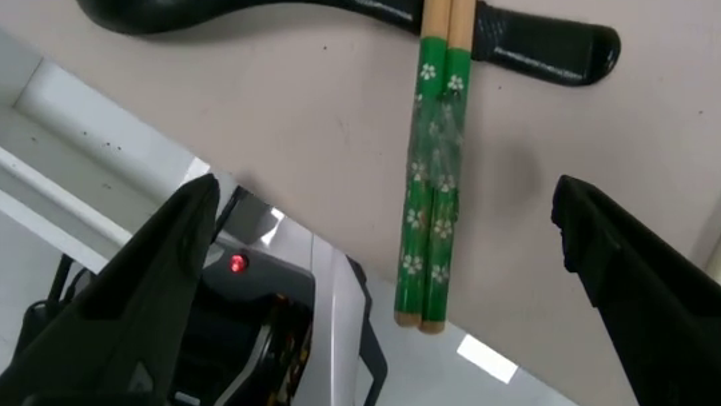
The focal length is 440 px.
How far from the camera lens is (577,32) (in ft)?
0.414

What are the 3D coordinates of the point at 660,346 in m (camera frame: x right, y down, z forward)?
(0.055, 0.026, 0.079)

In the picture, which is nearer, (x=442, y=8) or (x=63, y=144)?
(x=442, y=8)

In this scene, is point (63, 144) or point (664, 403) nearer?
point (664, 403)

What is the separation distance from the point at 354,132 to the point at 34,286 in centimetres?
113.0

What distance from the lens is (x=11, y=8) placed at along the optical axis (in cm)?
13.5

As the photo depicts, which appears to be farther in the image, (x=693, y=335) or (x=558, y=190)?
(x=558, y=190)

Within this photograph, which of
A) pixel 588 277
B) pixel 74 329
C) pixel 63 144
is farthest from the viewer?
pixel 63 144

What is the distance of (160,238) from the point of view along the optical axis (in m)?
0.091

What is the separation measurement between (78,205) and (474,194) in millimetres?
431

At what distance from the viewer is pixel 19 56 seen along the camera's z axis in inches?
20.46

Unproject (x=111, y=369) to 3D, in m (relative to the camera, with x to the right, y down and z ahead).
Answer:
(-0.038, 0.025, 0.065)

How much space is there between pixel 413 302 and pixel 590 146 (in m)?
0.077

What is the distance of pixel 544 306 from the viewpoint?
0.456ft

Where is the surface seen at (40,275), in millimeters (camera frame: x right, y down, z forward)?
(-722, 164, 963)

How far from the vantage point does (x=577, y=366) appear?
14.0cm

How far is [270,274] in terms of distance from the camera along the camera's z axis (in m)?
0.712

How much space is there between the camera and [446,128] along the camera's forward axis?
11.4cm

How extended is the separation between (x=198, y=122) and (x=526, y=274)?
11.5 cm

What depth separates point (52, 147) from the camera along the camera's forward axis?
522 mm

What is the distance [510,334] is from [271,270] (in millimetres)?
605

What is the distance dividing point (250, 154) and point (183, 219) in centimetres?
4.4

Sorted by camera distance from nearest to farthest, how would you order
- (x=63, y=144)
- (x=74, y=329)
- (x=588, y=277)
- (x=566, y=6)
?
1. (x=74, y=329)
2. (x=588, y=277)
3. (x=566, y=6)
4. (x=63, y=144)
